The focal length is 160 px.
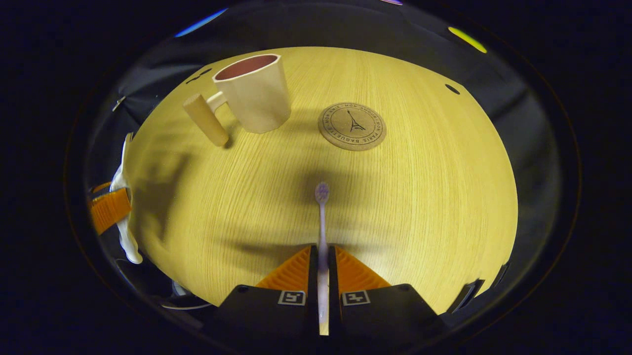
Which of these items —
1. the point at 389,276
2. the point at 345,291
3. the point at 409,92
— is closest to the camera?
the point at 345,291

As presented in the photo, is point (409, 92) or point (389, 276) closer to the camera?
point (389, 276)

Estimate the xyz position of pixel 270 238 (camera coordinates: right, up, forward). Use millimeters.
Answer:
(-46, -64, 144)

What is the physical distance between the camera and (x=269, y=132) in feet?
0.62

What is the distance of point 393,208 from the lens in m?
0.15

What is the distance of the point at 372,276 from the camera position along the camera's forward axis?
0.282ft

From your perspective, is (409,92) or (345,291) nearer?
(345,291)

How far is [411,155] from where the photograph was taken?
167 mm

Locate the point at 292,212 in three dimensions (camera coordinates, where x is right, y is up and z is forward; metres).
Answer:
(-0.024, -0.034, 0.152)

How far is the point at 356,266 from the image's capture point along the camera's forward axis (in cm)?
10.3

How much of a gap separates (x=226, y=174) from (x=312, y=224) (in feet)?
0.40

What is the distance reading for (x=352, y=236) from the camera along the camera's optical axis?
0.469 ft

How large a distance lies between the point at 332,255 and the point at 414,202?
0.11 metres

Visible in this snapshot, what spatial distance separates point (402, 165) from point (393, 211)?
61 millimetres

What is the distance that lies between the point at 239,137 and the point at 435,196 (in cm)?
26.3

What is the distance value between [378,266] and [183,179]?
0.28 metres

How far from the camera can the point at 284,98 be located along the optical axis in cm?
16.4

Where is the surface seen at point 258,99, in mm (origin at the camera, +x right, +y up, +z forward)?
(-62, 99, 138)

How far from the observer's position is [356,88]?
0.716 feet

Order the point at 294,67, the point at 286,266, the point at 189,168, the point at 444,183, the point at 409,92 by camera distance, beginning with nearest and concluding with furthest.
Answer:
the point at 286,266
the point at 444,183
the point at 189,168
the point at 409,92
the point at 294,67

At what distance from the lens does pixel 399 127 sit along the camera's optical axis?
183mm

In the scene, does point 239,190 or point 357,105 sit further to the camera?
point 357,105

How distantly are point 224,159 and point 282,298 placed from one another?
187mm
